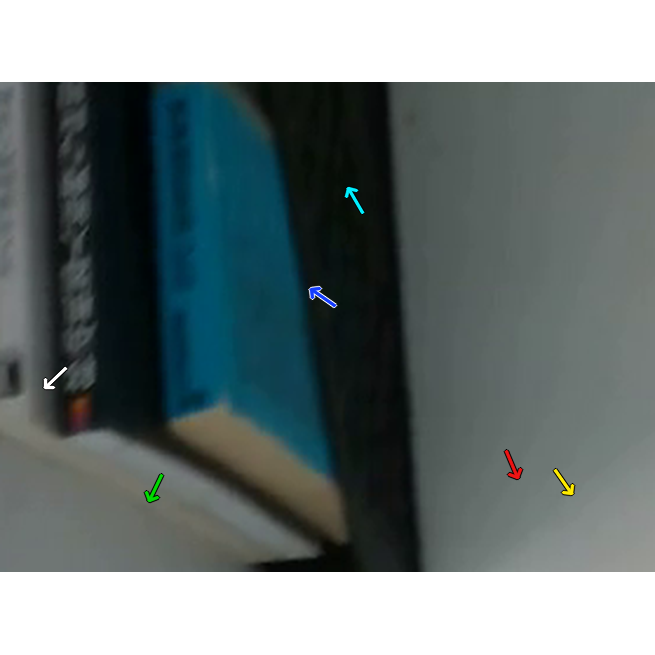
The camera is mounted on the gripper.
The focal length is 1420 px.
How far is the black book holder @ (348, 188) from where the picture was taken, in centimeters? 55.3 cm
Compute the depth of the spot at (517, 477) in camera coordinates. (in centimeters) 55.9 cm
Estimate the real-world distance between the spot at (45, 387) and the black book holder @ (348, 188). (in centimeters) 20.1 cm
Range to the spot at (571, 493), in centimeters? 55.0 cm
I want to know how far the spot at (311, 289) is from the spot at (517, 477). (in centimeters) 13.1 cm
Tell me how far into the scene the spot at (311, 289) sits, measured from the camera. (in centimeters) 48.4 cm
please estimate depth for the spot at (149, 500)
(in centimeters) 45.2 cm
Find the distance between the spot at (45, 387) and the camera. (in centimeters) 38.5 cm
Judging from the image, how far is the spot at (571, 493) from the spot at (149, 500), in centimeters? 18.0 cm
